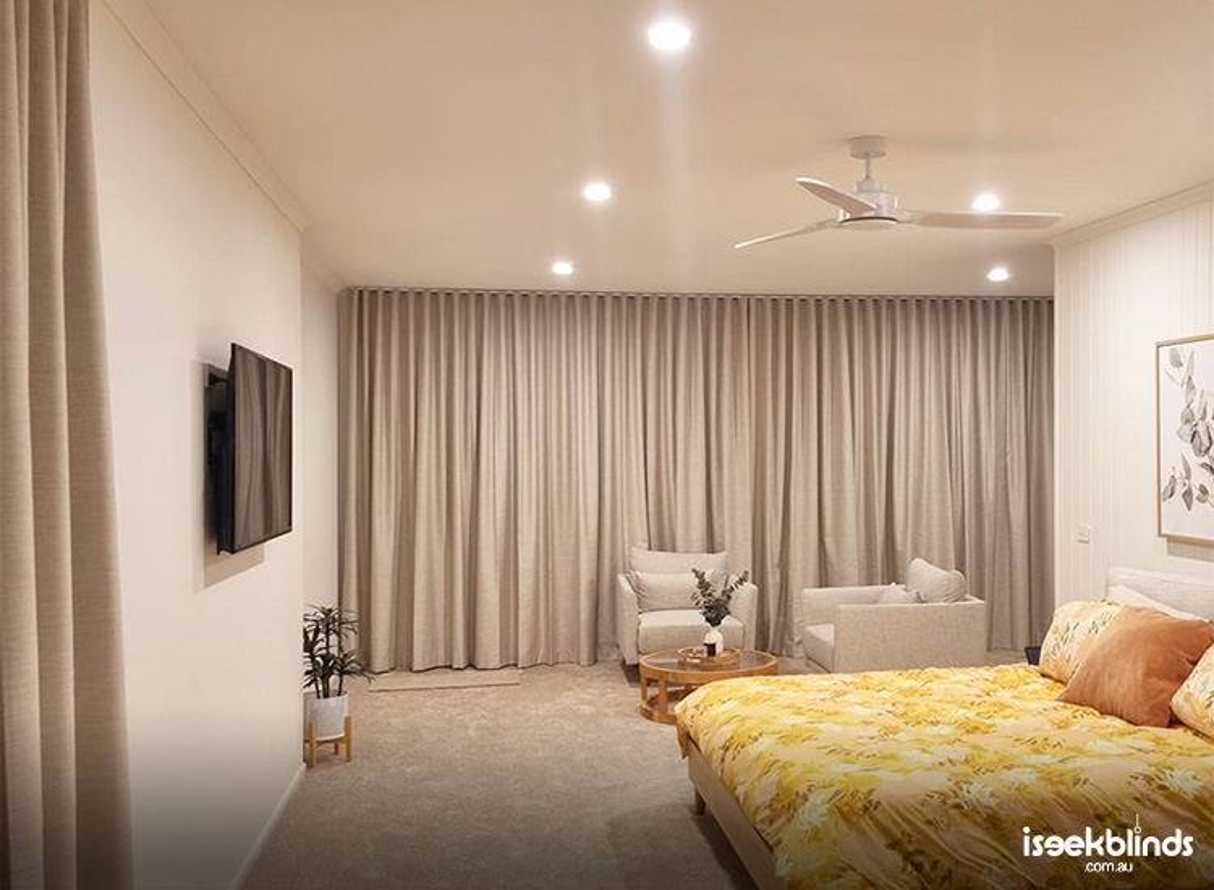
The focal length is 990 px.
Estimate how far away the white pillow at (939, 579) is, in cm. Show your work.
Edges: (906, 574), (966, 595)
Physical span ≈ 36.5 cm
Span in the image = √((966 - 906)² + (595 - 574)²) = 64 px
Distance = focal length × physical span / span in the image = 990 × 36.5 / 64 = 564.6 cm
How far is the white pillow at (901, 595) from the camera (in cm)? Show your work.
Edges: (878, 598), (920, 597)
Physical span ≈ 25.4 cm
Span in the image = √((920 - 878)² + (598 - 597)²) = 42 px
Distance = focal length × physical span / span in the image = 990 × 25.4 / 42 = 598.7 cm
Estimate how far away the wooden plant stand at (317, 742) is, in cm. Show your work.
Edges: (310, 721), (310, 768)
Physical span ≈ 23.4 cm
Span in the image = 768 - 721 = 47 px
Distance = focal length × physical span / span in the image = 990 × 23.4 / 47 = 492.9 cm
